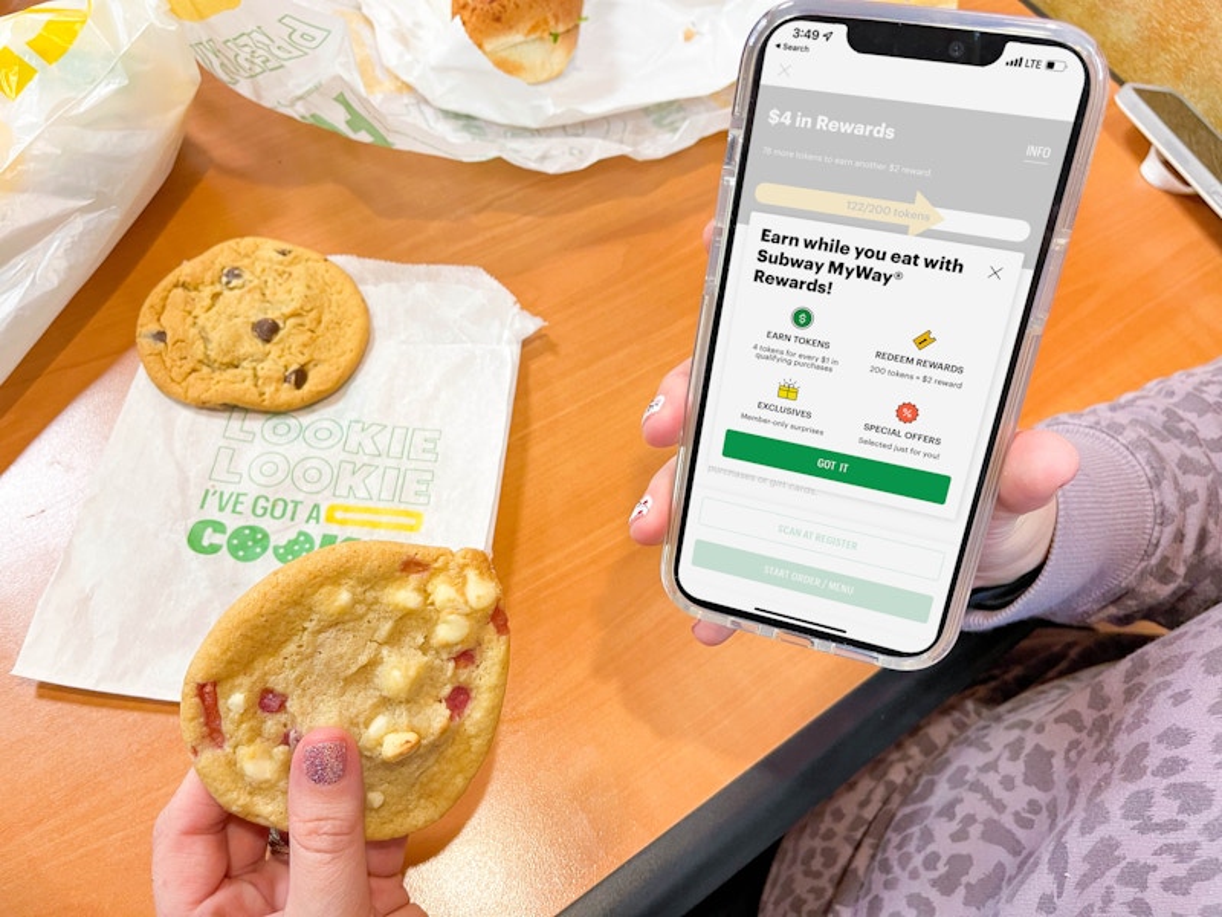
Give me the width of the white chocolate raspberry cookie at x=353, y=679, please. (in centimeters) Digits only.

8.3

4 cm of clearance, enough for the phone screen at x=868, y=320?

nope

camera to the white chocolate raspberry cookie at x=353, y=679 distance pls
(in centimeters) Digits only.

27.4

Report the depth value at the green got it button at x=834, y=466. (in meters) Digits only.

0.261

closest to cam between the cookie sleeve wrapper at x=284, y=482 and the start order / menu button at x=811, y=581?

start order / menu button

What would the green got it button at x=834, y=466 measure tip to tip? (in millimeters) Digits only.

53

